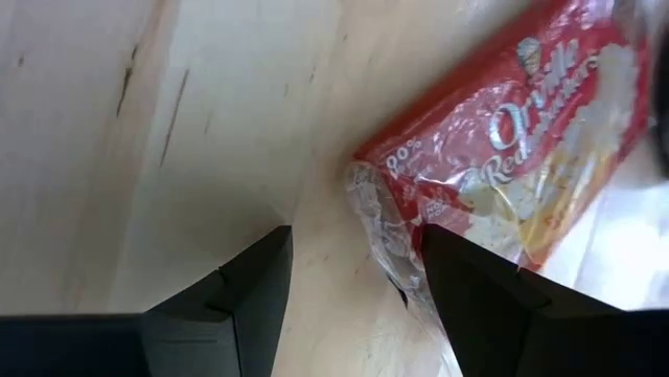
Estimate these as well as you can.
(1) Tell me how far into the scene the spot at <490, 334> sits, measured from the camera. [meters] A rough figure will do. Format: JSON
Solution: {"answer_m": 0.07}
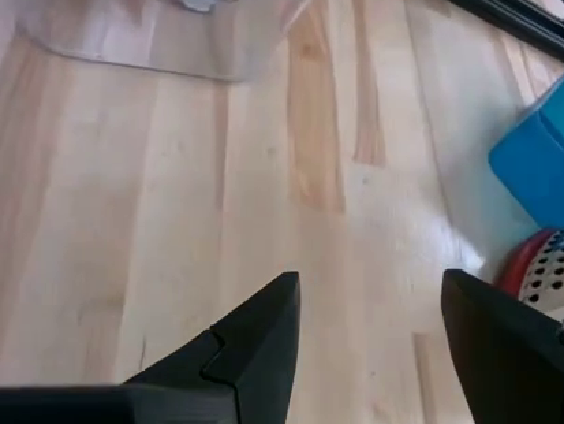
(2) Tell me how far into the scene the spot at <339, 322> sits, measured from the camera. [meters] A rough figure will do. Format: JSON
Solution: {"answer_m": 0.27}
